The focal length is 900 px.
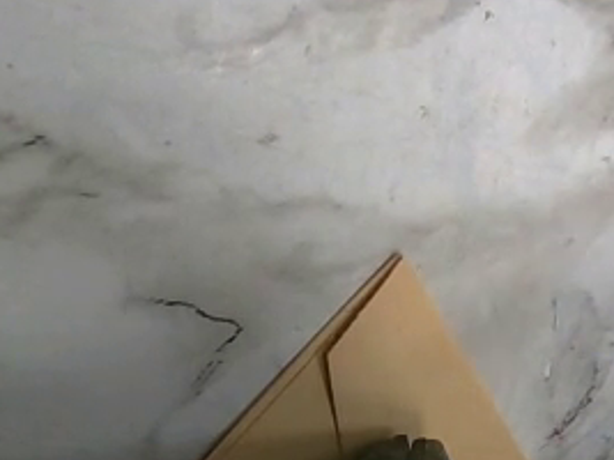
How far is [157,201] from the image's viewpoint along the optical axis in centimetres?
10.2

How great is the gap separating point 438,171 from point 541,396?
69 mm

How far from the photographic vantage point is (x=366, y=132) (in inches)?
4.57

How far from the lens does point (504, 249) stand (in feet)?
0.475

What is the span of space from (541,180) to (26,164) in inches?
3.24

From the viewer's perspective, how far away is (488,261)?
0.470ft

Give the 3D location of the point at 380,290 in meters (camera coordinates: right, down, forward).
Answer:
(0.011, 0.009, 0.130)

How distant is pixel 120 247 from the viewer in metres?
0.102

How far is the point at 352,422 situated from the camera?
13.7 cm

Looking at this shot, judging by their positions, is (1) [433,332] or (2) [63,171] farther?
(1) [433,332]

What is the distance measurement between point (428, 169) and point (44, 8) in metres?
0.057

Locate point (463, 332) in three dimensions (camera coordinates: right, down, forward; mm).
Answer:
(26, 17, 147)

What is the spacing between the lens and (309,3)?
0.338 feet

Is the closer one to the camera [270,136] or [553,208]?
[270,136]

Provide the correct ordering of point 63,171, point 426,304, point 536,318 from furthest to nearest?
point 536,318 → point 426,304 → point 63,171

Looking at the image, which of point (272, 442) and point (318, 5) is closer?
point (318, 5)

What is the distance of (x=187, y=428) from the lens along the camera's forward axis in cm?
11.9

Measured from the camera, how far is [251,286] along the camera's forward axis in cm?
11.5

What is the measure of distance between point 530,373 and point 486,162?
2.09 inches

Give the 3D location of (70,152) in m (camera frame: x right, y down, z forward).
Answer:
(-0.023, -0.007, 0.094)

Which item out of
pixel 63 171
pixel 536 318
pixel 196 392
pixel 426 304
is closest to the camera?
pixel 63 171

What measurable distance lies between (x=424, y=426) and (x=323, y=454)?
0.075ft
